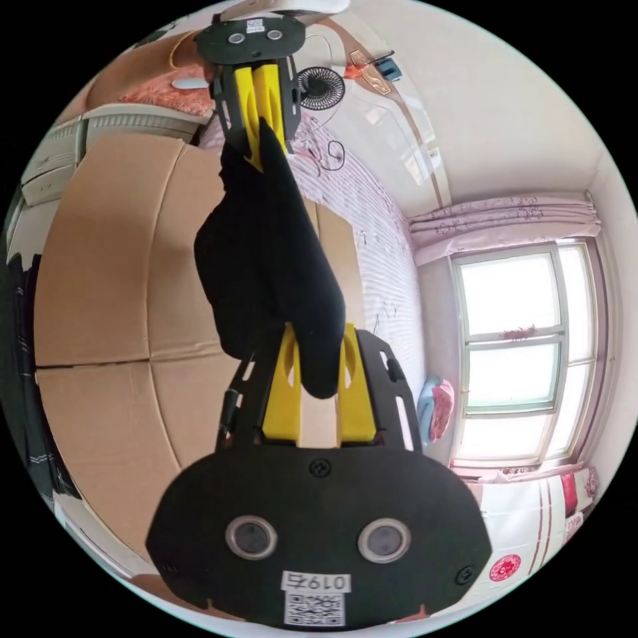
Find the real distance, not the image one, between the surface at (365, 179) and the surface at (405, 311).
1.02 meters
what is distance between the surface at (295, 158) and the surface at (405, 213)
1.60 meters
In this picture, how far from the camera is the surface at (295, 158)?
0.54 meters
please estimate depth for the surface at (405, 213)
1.68 meters
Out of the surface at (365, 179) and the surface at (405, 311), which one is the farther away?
the surface at (405, 311)
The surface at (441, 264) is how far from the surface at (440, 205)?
0.66 meters
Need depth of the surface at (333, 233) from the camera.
0.68 meters
